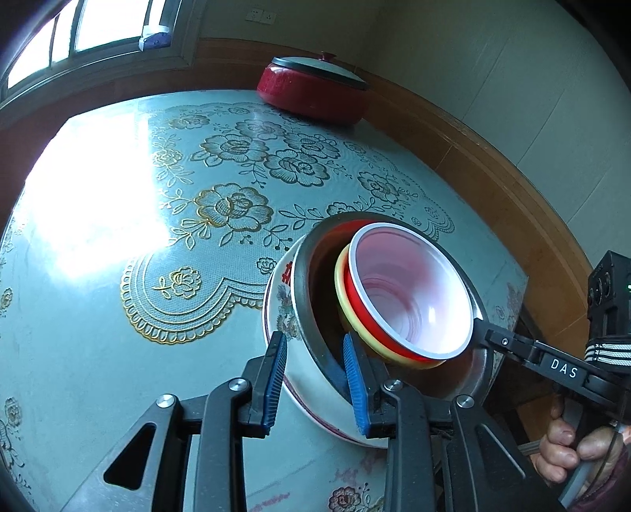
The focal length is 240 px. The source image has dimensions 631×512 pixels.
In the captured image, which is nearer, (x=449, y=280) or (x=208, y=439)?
(x=208, y=439)

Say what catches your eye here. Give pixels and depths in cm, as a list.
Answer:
- white floral bowl (312, 398): 12.5 cm
- steel bowl (312, 335): 11.3 cm
- red lidded pot (314, 93): 47.6 cm
- pale blue floral cloth (118, 355): 13.2 cm
- yellow bowl (340, 292): 14.8 cm

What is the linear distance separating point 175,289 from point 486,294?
0.435 m

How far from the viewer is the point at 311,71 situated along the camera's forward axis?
0.436 m

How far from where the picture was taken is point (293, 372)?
0.438ft

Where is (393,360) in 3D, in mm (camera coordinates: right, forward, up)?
(48, 135, -52)

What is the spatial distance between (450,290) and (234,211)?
9.32 inches

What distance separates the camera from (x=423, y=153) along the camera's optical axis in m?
1.195

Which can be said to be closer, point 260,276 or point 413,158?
point 260,276

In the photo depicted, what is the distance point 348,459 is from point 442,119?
1504mm

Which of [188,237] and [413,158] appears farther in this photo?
[413,158]

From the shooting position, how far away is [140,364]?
0.450 ft

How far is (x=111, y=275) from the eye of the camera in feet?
0.537

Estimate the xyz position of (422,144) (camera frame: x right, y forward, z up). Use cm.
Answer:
(63.3, 117.6, 76.7)

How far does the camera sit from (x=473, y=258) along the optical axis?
383 mm

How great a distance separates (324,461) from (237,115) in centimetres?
61.3

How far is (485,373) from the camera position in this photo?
13.9 centimetres

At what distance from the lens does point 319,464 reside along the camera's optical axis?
137 millimetres
